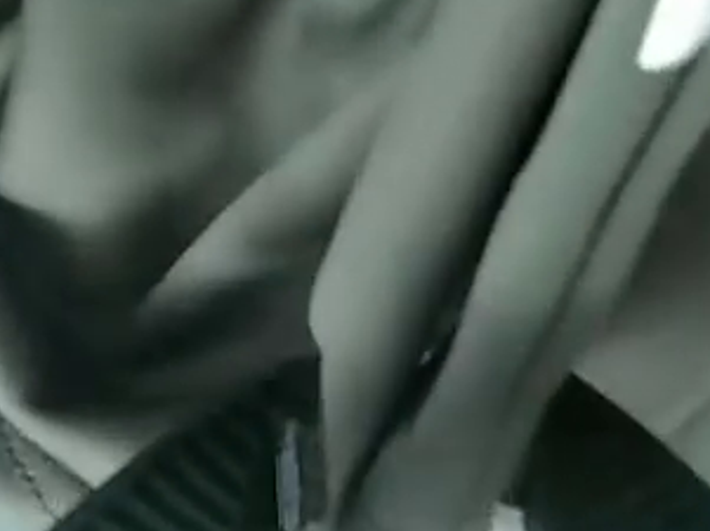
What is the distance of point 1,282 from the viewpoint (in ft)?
0.487

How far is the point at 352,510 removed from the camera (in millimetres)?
126

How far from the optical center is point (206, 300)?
15.2cm

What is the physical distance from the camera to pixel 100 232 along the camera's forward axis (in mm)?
147

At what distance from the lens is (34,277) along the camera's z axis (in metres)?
0.150

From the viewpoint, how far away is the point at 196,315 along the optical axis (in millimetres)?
153

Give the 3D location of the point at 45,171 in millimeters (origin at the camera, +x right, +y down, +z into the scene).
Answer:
(-41, -12, 141)

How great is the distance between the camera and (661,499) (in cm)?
10.6

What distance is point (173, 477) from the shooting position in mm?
110

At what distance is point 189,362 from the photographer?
156 mm

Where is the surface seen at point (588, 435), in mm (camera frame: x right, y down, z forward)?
(26, 19, 118)
